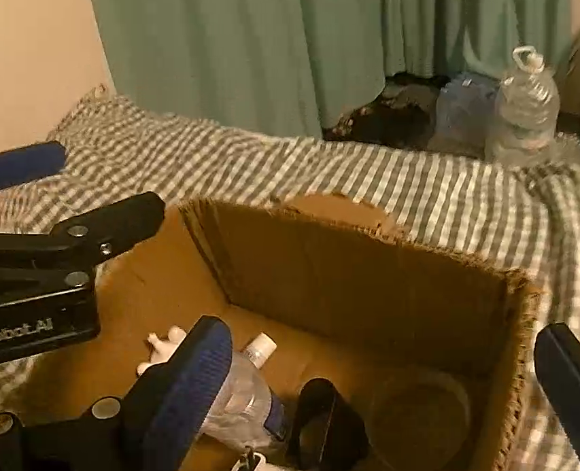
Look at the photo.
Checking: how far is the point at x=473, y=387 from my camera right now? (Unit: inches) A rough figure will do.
12 in
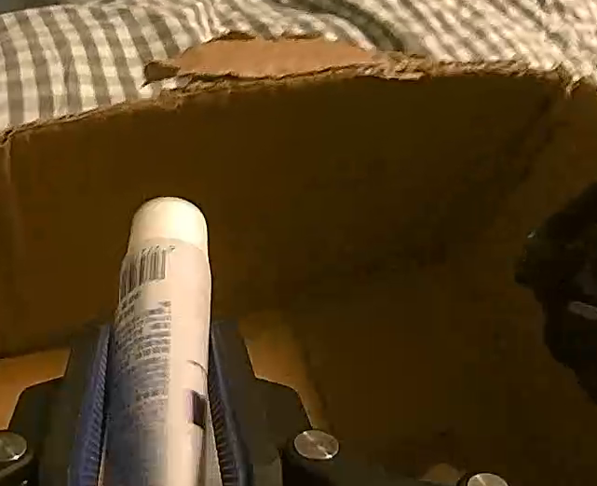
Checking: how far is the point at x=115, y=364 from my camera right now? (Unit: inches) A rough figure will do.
4 in
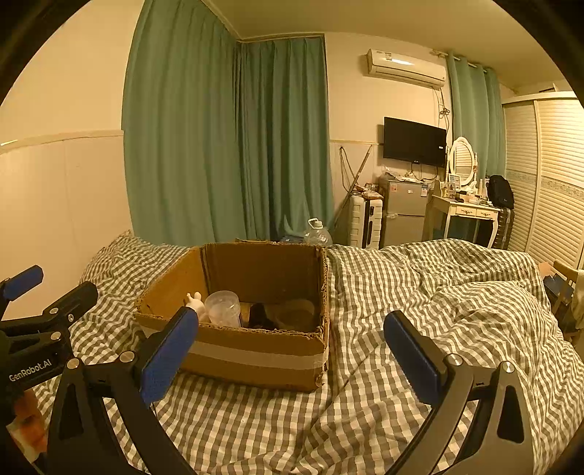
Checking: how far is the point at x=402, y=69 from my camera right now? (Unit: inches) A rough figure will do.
61 in
